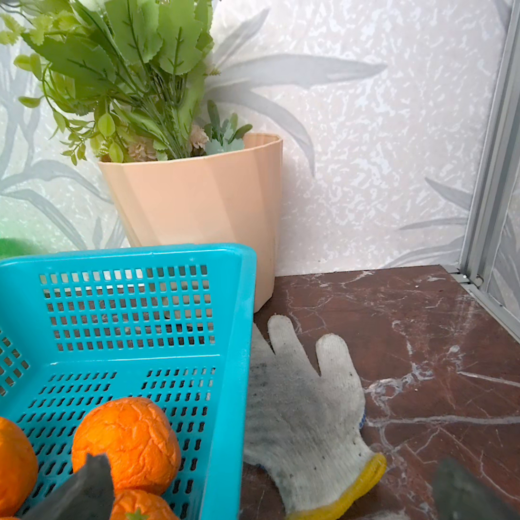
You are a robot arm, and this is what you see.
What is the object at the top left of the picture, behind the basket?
It is a leafy green plant in a peach-coloured pot.
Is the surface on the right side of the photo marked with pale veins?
Yes, it is.
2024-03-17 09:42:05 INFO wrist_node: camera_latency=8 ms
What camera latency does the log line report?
8 ms
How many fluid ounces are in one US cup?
8 fluid ounces
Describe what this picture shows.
A turquoise plastic basket holding orange fruit sits beside a work glove on a dark reddish marbled surface, with a potted leafy plant against a patterned wall behind.
In the left-right direction, how far is the blue basket near 138,254 from the fingers? Use centimeters.
11.9 cm to the left.
If I'm looking through this camera, how far away is the white work glove near 309,420? Use centimeters.
25.8 cm.
